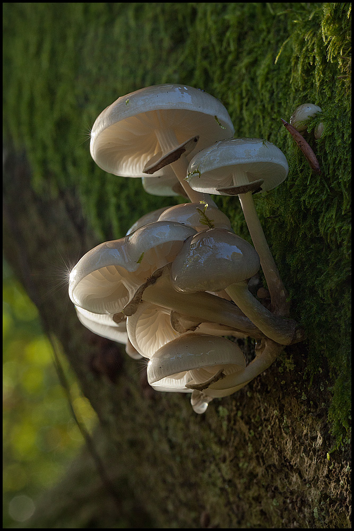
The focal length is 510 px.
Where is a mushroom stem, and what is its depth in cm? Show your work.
Position in the image: (191, 304)
Endpoints: (139, 288), (264, 334)
Span in the image = √((264 − 139)² + (334 − 288)²) = 133 px
Actual span ≈ 4.6 cm
Distance = focal length × actual span / span in the image = 510 × 4.6 / 133 = 17.6 cm
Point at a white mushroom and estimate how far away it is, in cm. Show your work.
Position in the image: (145, 279)
Endpoints: (78, 262), (261, 333)
Span in the image = √((261 − 78)² + (333 − 262)²) = 196 px
Actual span ≈ 6.8 cm
Distance = focal length × actual span / span in the image = 510 × 6.8 / 196 = 17.7 cm
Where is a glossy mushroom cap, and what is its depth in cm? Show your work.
Position in the image: (155, 127)
Endpoints: (89, 147), (223, 106)
Span in the image = √((223 − 89)² + (147 − 106)²) = 140 px
Actual span ≈ 5.3 cm
Distance = focal length × actual span / span in the image = 510 × 5.3 / 140 = 19.3 cm
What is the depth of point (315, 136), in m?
0.18
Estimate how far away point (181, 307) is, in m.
0.18
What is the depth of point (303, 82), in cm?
20.0
